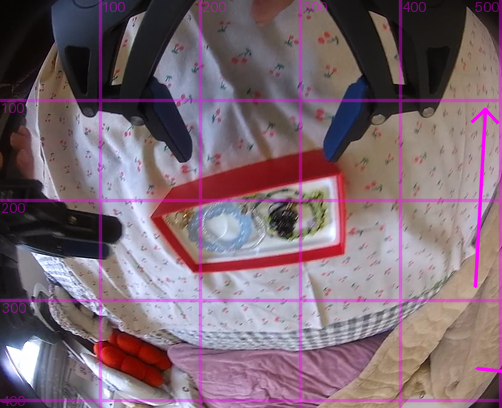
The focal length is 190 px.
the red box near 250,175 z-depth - 16.5 cm.
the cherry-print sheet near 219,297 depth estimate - 31.6 cm.
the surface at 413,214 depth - 19.1 cm.
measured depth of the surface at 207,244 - 20.6 cm.
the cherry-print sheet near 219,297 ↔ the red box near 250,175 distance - 24.9 cm.
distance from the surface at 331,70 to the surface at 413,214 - 19.7 cm.
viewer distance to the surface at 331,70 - 12.5 cm.
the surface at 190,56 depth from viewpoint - 12.5 cm.
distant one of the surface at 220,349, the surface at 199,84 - The surface at 220,349.
